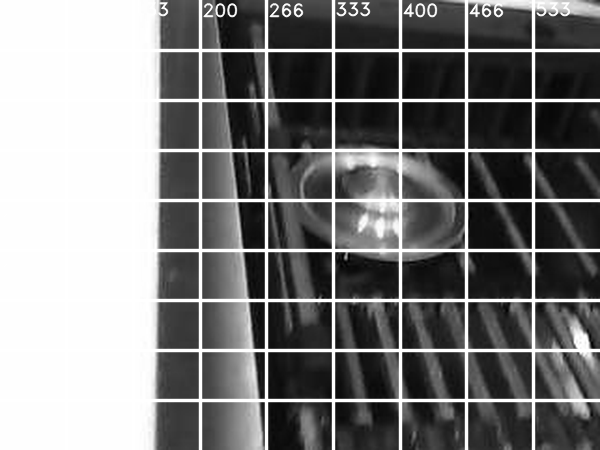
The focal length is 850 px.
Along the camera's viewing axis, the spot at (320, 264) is 0.370 m out.
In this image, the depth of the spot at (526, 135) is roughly 0.457 m.
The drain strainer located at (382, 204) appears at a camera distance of 0.380 m.
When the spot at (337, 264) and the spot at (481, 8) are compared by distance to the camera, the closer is the spot at (337, 264).
